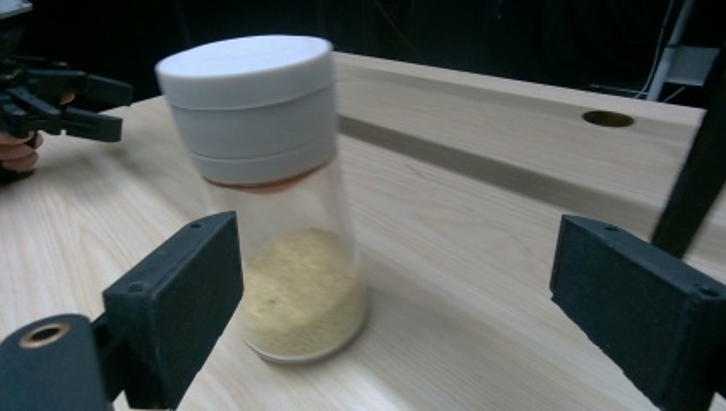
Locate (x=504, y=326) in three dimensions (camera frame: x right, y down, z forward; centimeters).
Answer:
(6.4, 5.4, 16.6)

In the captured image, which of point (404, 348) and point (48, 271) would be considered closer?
point (404, 348)

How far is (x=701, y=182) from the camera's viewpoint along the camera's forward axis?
97 millimetres

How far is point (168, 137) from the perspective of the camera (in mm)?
398

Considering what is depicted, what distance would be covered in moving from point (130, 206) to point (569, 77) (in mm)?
2133

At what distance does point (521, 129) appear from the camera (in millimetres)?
349

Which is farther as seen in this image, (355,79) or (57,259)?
(355,79)

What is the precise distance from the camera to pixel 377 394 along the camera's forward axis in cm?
14.3

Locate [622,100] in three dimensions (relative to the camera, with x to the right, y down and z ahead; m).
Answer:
(0.280, -0.113, 0.397)

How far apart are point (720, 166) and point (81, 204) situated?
0.381 meters

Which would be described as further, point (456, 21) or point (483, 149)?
point (456, 21)

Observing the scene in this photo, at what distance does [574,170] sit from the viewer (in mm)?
279

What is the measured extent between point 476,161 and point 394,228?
0.111 m

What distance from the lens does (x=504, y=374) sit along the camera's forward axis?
148 mm

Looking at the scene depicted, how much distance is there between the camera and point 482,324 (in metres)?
0.168

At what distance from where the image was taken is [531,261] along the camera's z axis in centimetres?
20.0

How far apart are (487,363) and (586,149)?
233 mm

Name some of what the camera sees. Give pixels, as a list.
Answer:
- white lid (257, 112)
